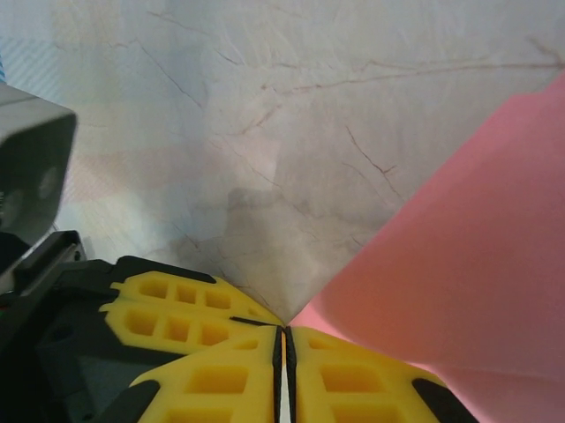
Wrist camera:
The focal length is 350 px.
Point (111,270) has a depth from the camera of 130 millimetres.
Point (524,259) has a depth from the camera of 70 millimetres.
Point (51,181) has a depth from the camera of 107 millimetres.
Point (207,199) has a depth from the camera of 154 millimetres.
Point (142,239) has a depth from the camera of 221 millimetres.
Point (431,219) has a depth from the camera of 83 millimetres.
